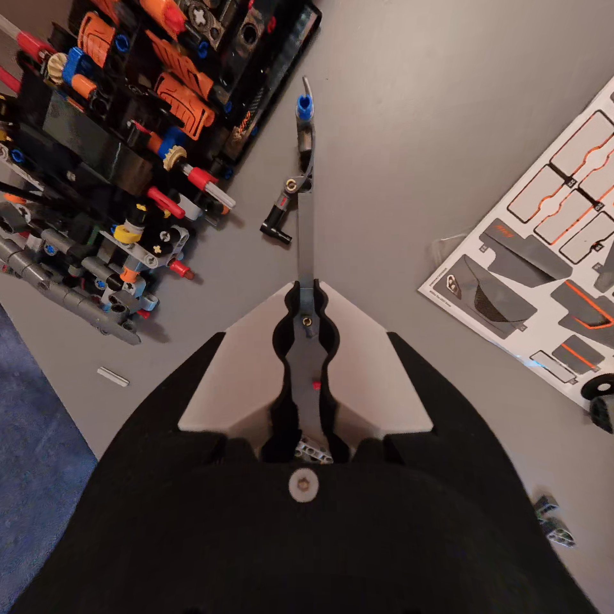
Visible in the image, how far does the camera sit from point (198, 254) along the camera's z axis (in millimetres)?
157

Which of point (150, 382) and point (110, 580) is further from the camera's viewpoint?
point (150, 382)

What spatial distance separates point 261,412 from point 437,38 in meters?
0.164

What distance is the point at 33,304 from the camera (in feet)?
0.599

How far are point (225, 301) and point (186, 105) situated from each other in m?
0.100

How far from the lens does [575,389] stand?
0.529 ft

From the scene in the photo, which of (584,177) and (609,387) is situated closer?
(584,177)

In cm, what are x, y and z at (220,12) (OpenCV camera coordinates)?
(-3.2, -10.9, 9.5)

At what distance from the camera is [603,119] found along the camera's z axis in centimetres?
11.2

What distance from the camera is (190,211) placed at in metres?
0.130

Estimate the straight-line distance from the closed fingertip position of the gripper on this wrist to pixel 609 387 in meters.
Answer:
0.196

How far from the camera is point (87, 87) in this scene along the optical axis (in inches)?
4.29

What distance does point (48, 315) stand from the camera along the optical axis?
0.606 feet

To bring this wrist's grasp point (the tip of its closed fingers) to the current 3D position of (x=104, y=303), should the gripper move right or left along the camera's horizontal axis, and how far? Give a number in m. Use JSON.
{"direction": "left", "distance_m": 0.121}

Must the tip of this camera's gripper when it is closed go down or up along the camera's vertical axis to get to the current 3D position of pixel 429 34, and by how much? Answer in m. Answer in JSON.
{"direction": "up", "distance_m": 0.102}

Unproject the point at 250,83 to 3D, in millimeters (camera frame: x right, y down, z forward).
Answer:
(-25, -98, 112)

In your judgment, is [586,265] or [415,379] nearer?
[415,379]

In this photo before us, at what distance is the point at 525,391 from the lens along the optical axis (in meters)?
0.167

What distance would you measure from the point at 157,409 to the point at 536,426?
0.229m

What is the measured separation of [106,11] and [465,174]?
0.167m

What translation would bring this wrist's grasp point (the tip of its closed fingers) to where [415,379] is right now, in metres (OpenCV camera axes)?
(0.032, 0.036, -0.076)

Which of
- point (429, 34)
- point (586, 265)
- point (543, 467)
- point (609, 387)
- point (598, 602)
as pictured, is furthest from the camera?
point (598, 602)

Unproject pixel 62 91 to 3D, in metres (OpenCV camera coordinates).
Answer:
(-0.097, -0.085, 0.102)

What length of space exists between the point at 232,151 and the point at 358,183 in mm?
65

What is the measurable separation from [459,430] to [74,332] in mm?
241

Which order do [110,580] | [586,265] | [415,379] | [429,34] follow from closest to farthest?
[110,580], [415,379], [429,34], [586,265]

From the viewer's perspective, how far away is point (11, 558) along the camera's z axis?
184mm
